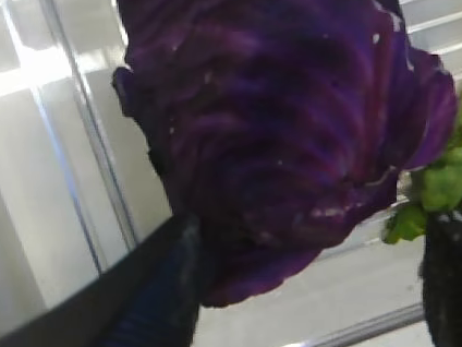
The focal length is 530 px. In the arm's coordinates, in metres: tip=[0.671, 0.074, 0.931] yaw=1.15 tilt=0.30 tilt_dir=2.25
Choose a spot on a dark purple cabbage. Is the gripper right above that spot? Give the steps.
Dark purple cabbage: at (278, 91)
Going straight down, the gripper lands at: (289, 198)
Error right in the picture ≈ -0.003 m
Error up in the picture ≈ 0.035 m
Picture right, in the arm's axes = (cos(yaw), sin(yaw)) = (cos(1.15), sin(1.15)) = (0.408, 0.913)
Picture up, in the arm's axes = (-sin(yaw), cos(yaw)) = (-0.913, 0.408)
Move = error right × picture right + error up × picture up = -0.003 × (0.408, 0.913) + 0.035 × (-0.913, 0.408) = (-0.033, 0.012) m
Target = tip + move = (0.671, 0.074) + (-0.033, 0.012) = (0.638, 0.086) m
Length of the move = √((-0.033)² + 0.012²) = 0.035 m
Lined up (within 0.02 m)? 0.035 ≥ 0.02, so no
